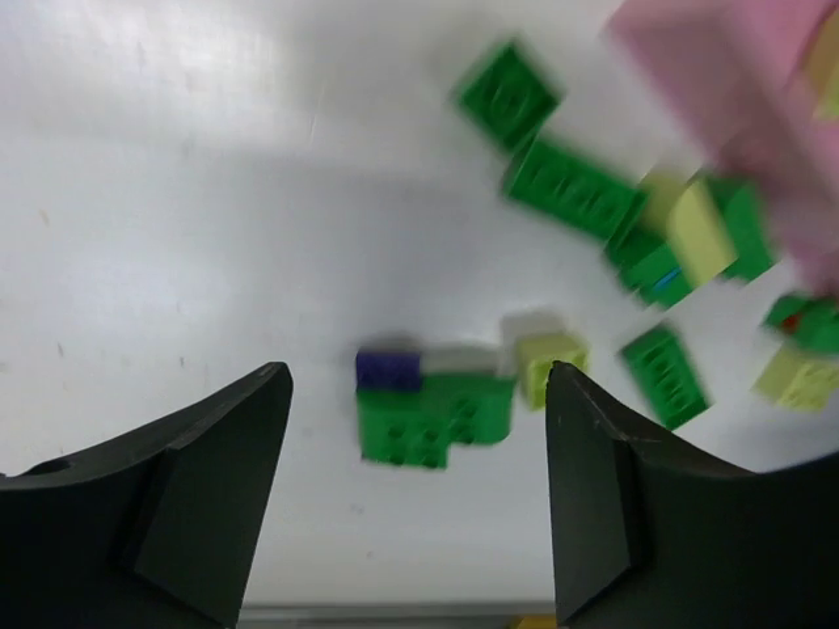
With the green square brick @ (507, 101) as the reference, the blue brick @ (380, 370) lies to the left in the picture.
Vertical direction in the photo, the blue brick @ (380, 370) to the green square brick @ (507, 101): up.
